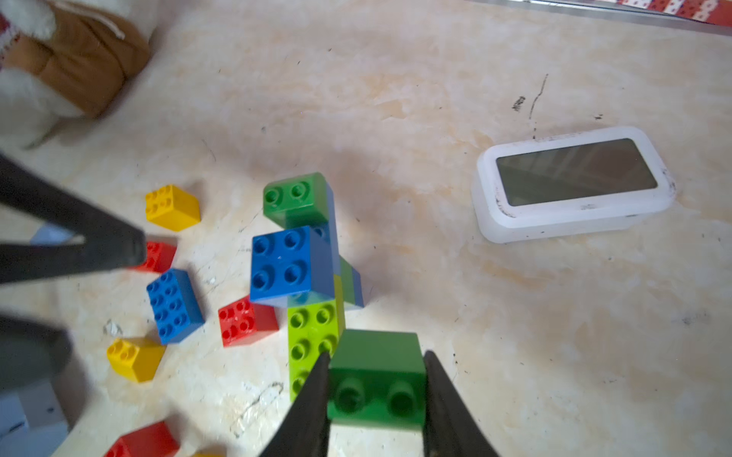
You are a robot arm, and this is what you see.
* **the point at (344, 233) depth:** 0.27 m
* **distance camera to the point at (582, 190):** 0.20 m
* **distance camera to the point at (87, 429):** 0.25 m
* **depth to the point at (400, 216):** 0.27 m
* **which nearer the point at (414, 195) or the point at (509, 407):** the point at (509, 407)
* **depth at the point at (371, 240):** 0.27 m
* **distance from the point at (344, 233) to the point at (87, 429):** 0.31 m
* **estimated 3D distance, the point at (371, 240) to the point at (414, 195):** 0.06 m
